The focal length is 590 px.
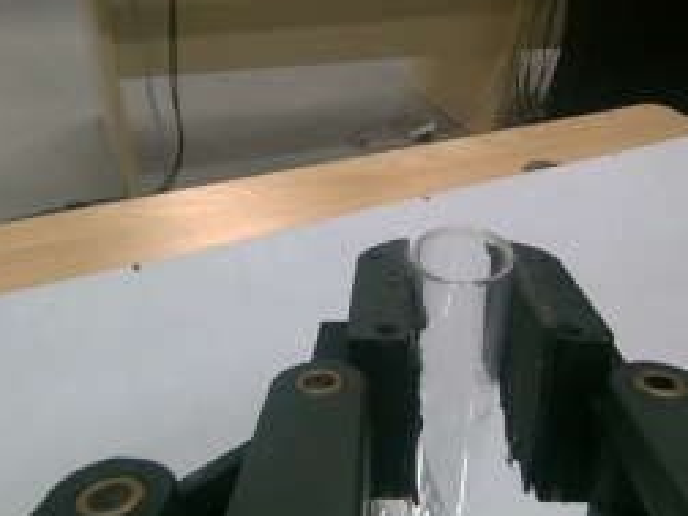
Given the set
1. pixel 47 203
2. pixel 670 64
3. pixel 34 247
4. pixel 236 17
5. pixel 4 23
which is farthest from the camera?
pixel 4 23

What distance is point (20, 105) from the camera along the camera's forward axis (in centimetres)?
210.4

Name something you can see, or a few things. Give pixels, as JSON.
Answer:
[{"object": "clear glass tube", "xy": [451, 353]}]

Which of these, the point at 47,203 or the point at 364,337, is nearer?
the point at 364,337

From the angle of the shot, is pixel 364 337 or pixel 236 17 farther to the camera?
pixel 236 17

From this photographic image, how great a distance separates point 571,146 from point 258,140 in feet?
4.998

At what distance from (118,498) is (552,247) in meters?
0.367

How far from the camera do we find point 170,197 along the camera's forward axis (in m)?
0.447

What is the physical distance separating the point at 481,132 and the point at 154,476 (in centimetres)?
206.6

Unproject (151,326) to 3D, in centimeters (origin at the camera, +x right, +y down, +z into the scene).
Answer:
(-9.8, 3.5, 31.1)

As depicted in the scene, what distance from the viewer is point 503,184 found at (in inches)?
17.79

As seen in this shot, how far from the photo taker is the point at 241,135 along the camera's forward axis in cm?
198.9

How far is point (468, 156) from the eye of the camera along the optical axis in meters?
0.528

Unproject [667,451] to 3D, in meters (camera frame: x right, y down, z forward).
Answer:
(0.033, 0.020, 0.057)

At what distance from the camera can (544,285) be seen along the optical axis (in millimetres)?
90

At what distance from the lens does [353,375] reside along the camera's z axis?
0.075 m

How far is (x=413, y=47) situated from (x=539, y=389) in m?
1.770

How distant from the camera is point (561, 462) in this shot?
0.265 ft
